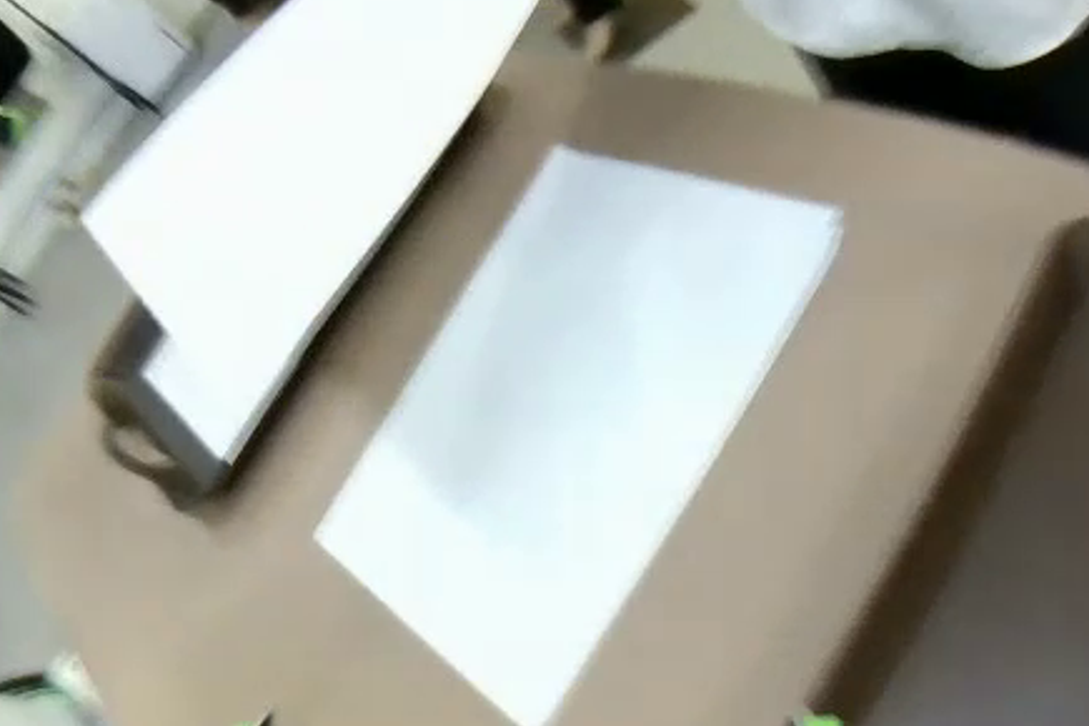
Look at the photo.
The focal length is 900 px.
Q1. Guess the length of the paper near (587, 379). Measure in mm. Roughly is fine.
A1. Looks like 302 millimeters.

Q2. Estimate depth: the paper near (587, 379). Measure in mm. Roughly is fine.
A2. Depth: 486 millimeters.

